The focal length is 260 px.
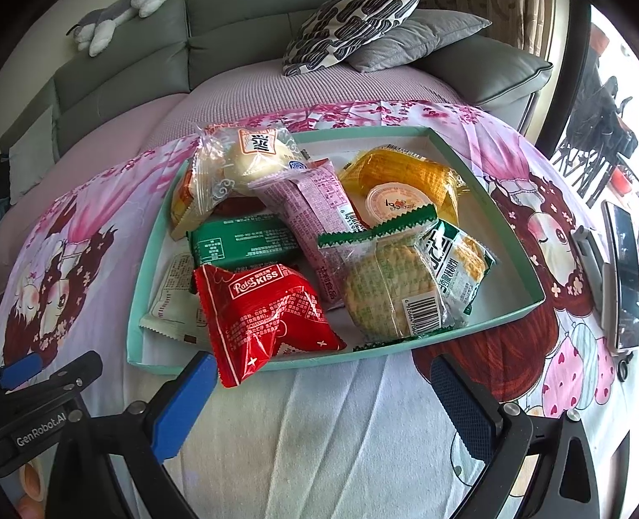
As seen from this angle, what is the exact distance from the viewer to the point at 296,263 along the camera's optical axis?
0.17 meters

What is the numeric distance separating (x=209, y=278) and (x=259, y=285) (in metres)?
0.03

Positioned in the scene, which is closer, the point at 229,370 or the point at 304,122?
the point at 229,370

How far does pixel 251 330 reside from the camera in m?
0.12

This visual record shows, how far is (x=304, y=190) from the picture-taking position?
0.509ft

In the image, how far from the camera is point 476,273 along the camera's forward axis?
0.480ft

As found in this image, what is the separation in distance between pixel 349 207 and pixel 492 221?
0.439 ft

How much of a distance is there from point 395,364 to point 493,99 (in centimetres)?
59.4

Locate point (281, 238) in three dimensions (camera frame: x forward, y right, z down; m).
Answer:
(0.173, -0.026, -0.015)

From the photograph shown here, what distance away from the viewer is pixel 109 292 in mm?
194

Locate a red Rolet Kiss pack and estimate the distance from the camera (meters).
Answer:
[263, 313], 0.119 meters

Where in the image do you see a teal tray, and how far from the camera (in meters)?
(500, 231), 0.175 meters

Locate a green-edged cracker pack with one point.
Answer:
(405, 280)

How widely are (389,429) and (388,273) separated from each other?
9.0 cm

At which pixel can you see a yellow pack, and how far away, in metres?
(405, 176), 0.187 metres

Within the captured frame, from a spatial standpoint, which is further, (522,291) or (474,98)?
(474,98)

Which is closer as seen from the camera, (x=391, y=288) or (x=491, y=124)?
(x=391, y=288)

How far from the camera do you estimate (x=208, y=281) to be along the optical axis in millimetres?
135

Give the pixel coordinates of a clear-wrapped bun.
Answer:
[246,163]

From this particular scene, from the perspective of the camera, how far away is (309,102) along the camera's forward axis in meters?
0.40

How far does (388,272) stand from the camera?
0.12 meters

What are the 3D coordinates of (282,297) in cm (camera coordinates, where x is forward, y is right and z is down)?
(12.4, -1.8, 1.8)

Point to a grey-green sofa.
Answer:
[158,54]
